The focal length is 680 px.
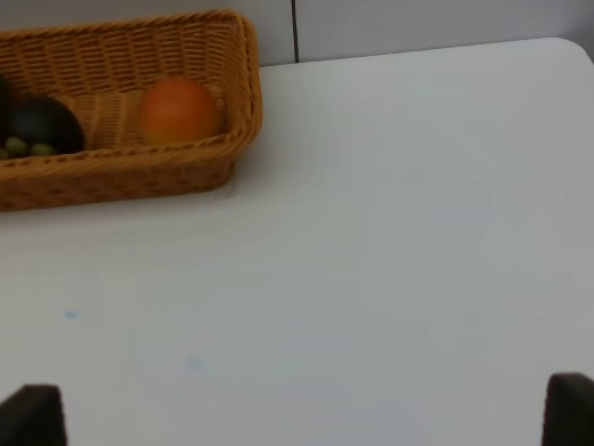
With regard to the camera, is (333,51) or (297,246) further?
(333,51)

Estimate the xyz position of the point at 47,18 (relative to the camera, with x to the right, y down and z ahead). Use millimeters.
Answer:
(-226, -184, 627)

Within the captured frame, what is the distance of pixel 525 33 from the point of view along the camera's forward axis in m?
0.682

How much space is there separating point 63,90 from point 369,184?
300 millimetres

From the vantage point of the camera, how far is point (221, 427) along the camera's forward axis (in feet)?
1.332

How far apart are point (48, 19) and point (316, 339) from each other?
0.395 m

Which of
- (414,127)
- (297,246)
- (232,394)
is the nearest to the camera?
(232,394)

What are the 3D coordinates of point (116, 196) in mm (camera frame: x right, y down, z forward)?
(-143, -21, 545)

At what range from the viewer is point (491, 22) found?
0.669m

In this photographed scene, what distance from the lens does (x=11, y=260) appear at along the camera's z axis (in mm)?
515

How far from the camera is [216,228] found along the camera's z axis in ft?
1.726

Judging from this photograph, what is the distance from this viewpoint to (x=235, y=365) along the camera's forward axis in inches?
17.18

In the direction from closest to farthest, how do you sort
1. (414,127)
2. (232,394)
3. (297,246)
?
1. (232,394)
2. (297,246)
3. (414,127)

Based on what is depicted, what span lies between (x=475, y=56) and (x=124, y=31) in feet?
1.082

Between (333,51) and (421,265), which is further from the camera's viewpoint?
(333,51)

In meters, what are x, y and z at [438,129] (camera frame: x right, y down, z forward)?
(0.121, -0.080, 0.597)

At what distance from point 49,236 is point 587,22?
0.533 m

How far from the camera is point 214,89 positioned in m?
0.644

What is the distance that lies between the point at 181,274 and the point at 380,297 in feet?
0.470

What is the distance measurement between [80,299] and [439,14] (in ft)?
1.374

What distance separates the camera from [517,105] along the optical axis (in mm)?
614

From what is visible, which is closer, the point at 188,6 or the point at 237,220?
the point at 237,220

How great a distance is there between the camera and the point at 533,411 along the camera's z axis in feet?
1.322
